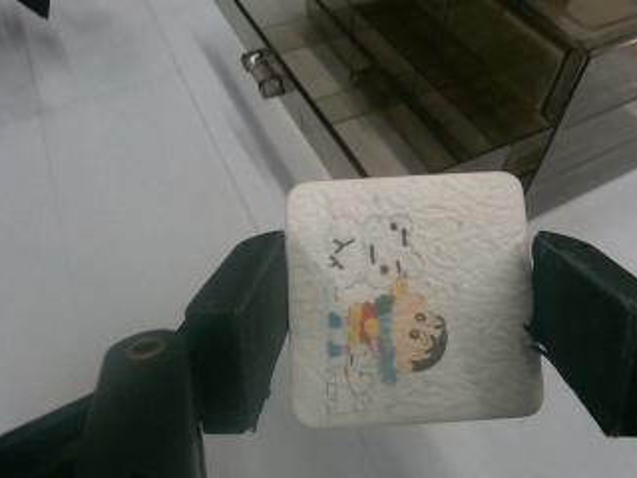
The real-world width of the white square tissue pack is close to 4.8 centimetres.
The distance from the camera to the white square tissue pack is 8.7 centimetres.
